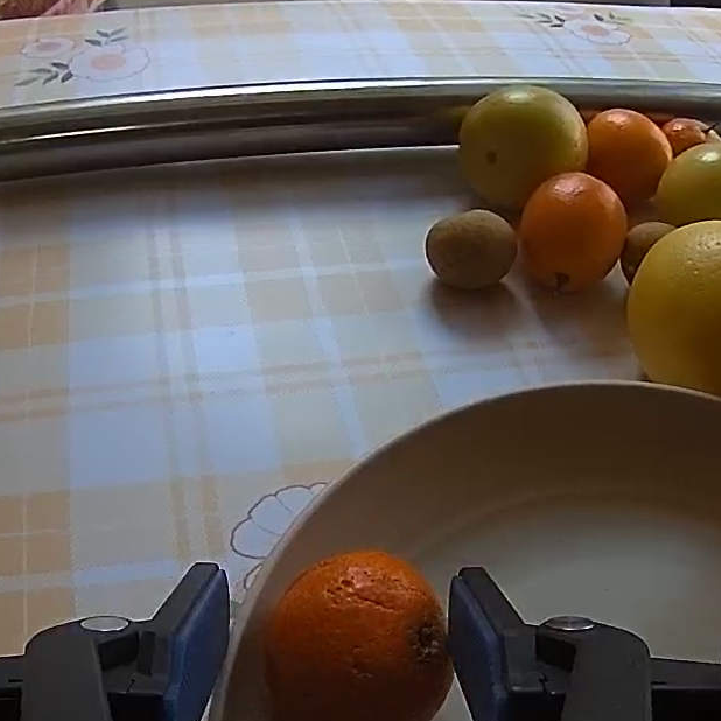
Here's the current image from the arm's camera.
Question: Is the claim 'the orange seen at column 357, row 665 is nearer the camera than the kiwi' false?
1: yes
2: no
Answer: 2

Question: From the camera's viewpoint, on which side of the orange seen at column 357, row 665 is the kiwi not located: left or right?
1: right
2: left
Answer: 2

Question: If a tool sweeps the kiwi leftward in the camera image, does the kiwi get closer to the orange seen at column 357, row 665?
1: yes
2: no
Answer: 1

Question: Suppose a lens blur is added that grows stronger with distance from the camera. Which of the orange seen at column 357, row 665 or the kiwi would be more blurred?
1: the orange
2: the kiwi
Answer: 2

